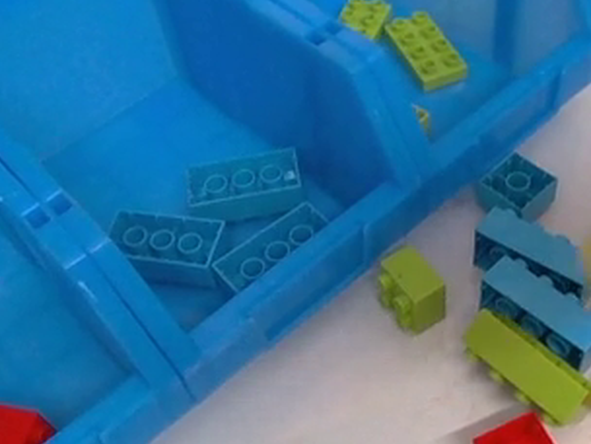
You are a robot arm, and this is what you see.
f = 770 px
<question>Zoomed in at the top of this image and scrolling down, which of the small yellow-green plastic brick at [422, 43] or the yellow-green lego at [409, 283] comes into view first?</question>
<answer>the small yellow-green plastic brick</answer>
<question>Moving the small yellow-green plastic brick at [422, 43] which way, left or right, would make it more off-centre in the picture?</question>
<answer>right</answer>
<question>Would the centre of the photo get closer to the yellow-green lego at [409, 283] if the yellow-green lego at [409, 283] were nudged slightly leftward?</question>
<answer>yes</answer>
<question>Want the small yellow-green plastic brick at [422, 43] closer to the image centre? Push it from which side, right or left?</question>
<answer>right</answer>
